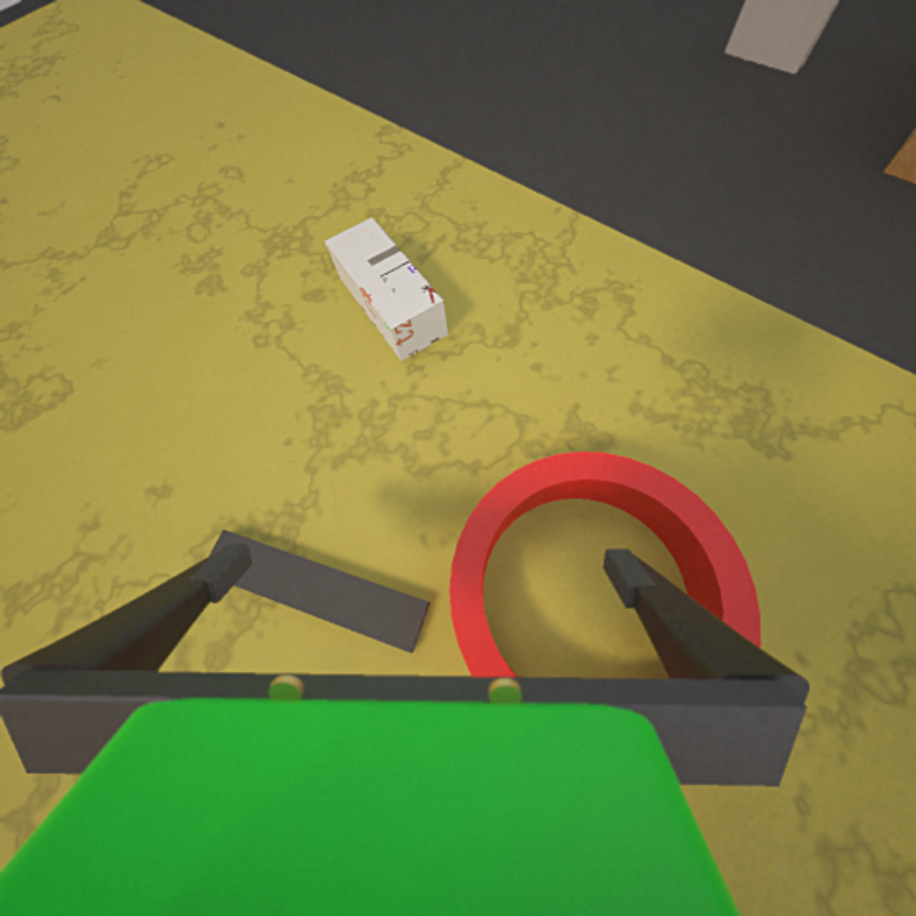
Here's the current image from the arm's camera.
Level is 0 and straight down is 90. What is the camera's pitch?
67°.
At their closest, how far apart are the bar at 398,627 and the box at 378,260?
4.0 inches.
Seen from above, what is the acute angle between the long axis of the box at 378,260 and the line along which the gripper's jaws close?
56°.
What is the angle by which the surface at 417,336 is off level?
90°.
